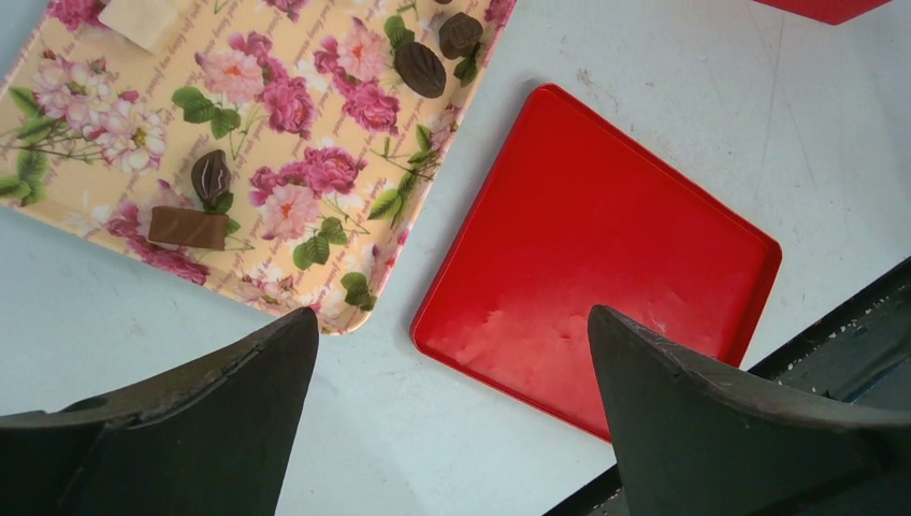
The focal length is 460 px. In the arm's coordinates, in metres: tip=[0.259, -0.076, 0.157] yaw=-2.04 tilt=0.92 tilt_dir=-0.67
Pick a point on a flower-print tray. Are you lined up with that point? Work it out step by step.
Flower-print tray: pixel (270, 85)
Spot straight below the gripper: (394, 290)
Offset right in the picture ~ -0.075 m
Offset up in the picture ~ 0.121 m
Picture right, in the arm's axes = (cos(yaw), sin(yaw)) = (cos(-2.04), sin(-2.04)) = (-0.452, -0.892)
Picture up, in the arm's axes = (-sin(yaw), cos(yaw)) = (0.892, -0.452)
Move = offset right * picture right + offset up * picture up = -0.075 * (-0.452, -0.892) + 0.121 * (0.892, -0.452) = (0.142, 0.012) m
New position = tip + move = (0.259, -0.076) + (0.142, 0.012) = (0.401, -0.064) m
Distance to move = sqrt(0.142**2 + 0.012**2) = 0.143 m
Lined up (within 0.02 m)? 0.143 >= 0.02, so no
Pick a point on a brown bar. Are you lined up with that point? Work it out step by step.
Brown bar: pixel (182, 226)
Spot straight below the gripper: (394, 290)
Offset right in the picture ~ -0.118 m
Offset up in the picture ~ 0.036 m
Picture right, in the arm's axes = (cos(yaw), sin(yaw)) = (cos(-2.04), sin(-2.04)) = (-0.452, -0.892)
Picture up, in the arm's axes = (-sin(yaw), cos(yaw)) = (0.892, -0.452)
Move = offset right * picture right + offset up * picture up = -0.118 * (-0.452, -0.892) + 0.036 * (0.892, -0.452) = (0.085, 0.089) m
New position = tip + move = (0.259, -0.076) + (0.085, 0.089) = (0.344, 0.013) m
Distance to move = sqrt(0.085**2 + 0.089**2) = 0.123 m
Lined up (within 0.02 m)? 0.123 >= 0.02, so no
